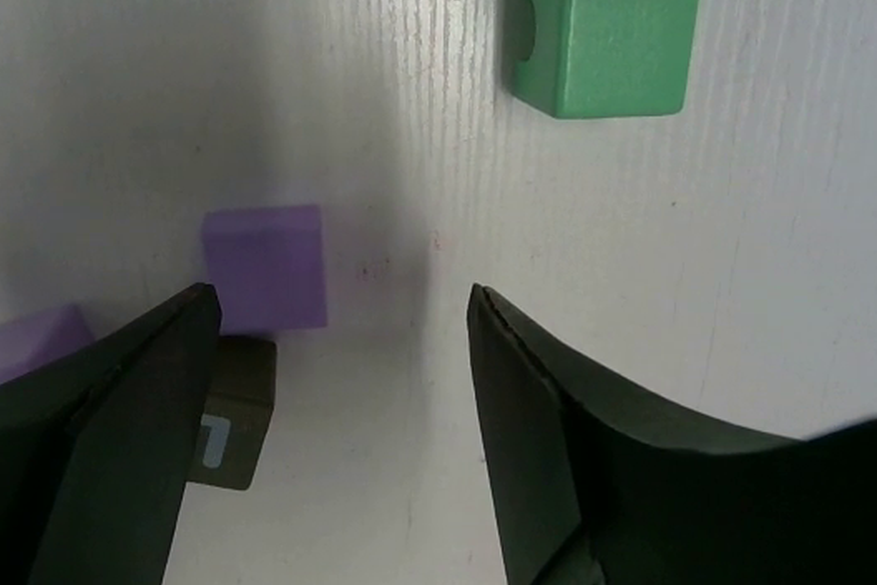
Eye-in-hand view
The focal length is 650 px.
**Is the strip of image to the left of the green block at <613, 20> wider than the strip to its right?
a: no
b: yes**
b

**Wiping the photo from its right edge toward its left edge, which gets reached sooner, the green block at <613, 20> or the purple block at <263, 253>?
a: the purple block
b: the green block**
b

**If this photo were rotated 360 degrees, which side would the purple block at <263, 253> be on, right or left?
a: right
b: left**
b

